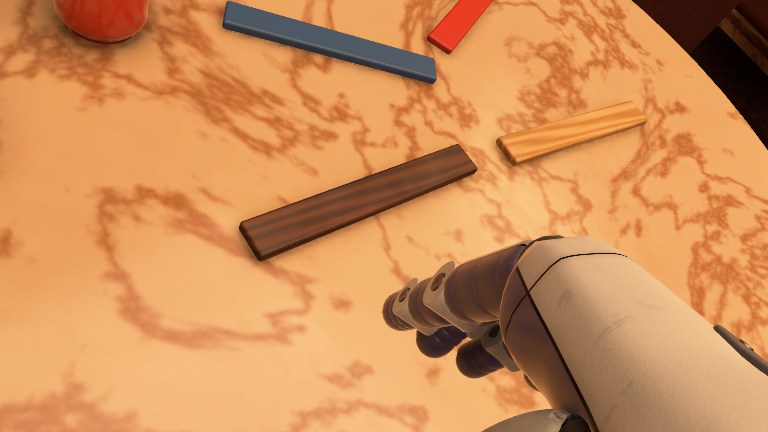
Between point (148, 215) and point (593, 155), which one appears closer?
point (148, 215)

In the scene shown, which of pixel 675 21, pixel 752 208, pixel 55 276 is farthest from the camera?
pixel 675 21

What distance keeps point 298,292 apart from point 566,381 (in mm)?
365

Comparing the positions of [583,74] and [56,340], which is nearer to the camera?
[56,340]

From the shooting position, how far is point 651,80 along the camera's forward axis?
81.8 cm

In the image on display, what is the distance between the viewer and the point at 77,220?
16.58 inches

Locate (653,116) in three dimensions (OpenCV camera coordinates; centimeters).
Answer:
(33.9, -12.5, 76.9)

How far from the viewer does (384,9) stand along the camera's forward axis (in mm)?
686

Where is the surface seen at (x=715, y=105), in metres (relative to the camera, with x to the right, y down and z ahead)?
(0.457, -0.152, 0.844)

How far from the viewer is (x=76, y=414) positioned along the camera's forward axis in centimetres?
35.7

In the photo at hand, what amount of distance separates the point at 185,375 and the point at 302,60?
0.326m

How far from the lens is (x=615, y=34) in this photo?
2.794ft

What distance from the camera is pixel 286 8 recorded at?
2.052ft

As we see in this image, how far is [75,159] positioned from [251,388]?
21.2 centimetres

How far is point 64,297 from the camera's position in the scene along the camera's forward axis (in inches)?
15.36

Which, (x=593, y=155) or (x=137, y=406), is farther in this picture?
(x=593, y=155)

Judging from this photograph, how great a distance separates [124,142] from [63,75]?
0.078m

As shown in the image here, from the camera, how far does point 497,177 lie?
1.973 ft

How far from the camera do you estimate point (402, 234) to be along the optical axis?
51.9 centimetres

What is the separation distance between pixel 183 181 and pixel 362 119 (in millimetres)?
183

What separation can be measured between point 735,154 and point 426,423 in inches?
23.63

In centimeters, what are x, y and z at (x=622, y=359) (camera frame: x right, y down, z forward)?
(3.7, 2.2, 9.4)

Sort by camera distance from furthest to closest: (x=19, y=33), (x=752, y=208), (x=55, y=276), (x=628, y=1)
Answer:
(x=628, y=1)
(x=752, y=208)
(x=19, y=33)
(x=55, y=276)
